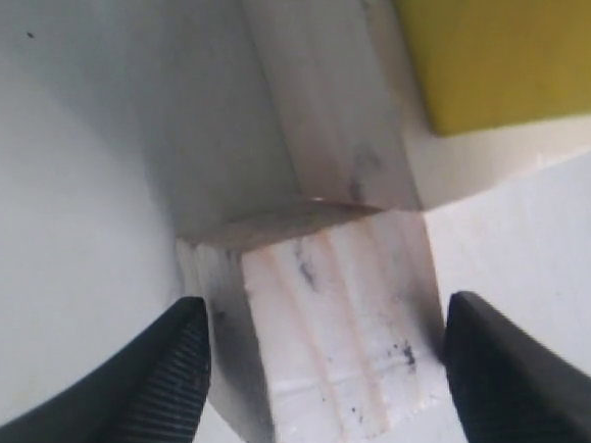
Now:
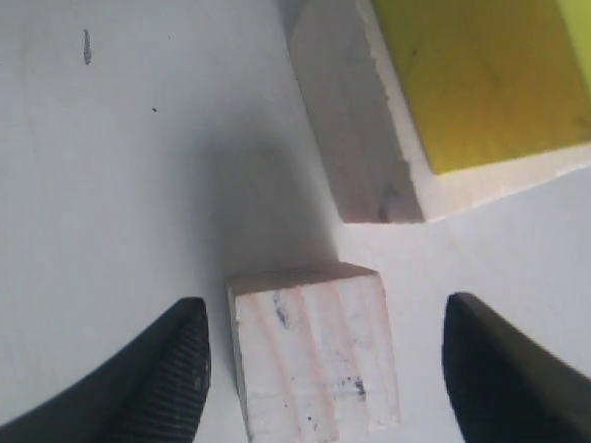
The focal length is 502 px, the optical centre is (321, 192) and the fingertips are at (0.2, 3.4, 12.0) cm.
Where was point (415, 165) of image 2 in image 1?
[410, 122]
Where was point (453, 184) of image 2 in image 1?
[461, 152]
